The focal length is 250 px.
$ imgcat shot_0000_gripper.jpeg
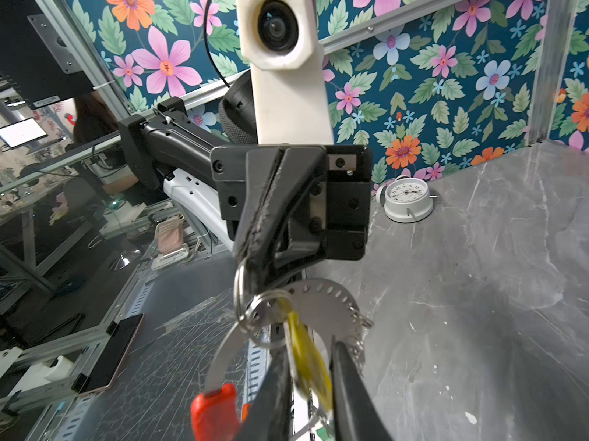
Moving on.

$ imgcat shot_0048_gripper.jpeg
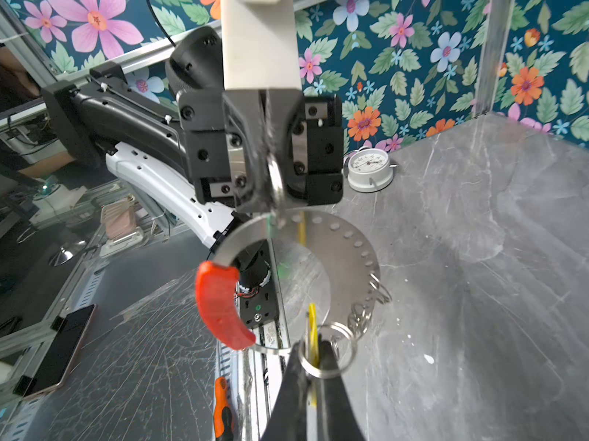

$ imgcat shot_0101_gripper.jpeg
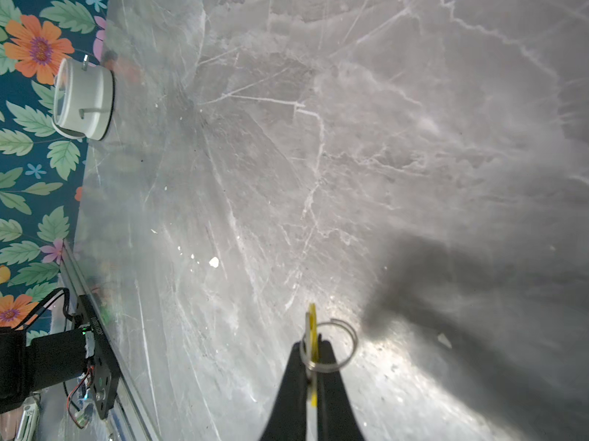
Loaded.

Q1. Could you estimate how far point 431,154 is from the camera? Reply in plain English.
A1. Maybe 4.4 inches.

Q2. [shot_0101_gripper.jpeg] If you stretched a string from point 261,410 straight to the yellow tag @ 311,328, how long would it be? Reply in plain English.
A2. 1.5 inches or so.

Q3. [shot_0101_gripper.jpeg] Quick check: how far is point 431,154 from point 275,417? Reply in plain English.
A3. My estimate is 4.4 inches.

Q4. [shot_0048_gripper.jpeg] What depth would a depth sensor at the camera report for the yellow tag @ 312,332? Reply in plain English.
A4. The yellow tag @ 312,332 sits about 3.8 inches away.

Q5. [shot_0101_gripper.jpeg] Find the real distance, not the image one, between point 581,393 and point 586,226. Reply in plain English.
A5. About 2.1 inches apart.

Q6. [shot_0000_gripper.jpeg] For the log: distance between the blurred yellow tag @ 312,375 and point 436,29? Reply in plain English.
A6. 29.1 inches

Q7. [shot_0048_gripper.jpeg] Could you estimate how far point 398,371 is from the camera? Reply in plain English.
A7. About 13.4 inches from the camera.

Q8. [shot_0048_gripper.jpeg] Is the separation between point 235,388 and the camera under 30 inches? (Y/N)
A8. Y.

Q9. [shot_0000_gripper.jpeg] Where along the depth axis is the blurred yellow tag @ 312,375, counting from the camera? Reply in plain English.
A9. It's about 3.0 inches away.

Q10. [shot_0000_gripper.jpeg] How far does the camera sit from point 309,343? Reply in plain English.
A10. It's roughly 3.5 inches from the lens.

